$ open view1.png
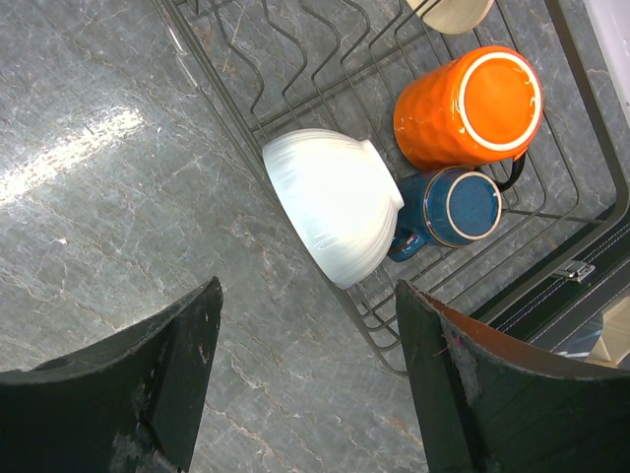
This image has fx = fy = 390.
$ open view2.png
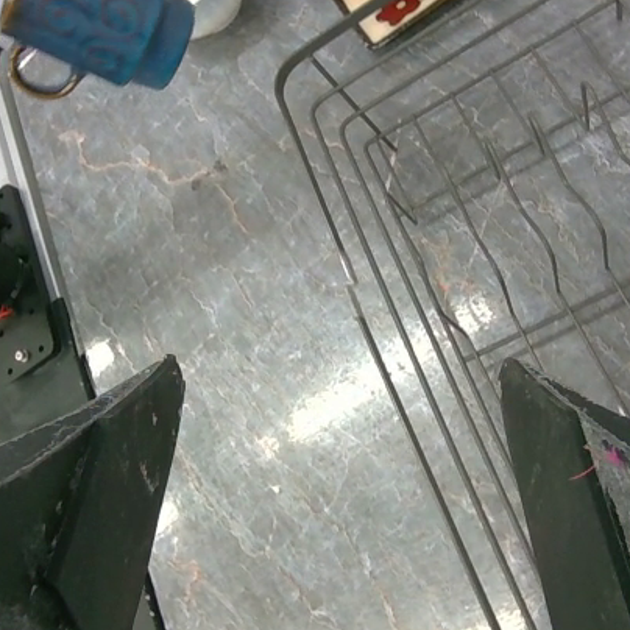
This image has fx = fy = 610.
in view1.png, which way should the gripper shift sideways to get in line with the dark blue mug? Right.
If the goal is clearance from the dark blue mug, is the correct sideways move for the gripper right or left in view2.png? Right.
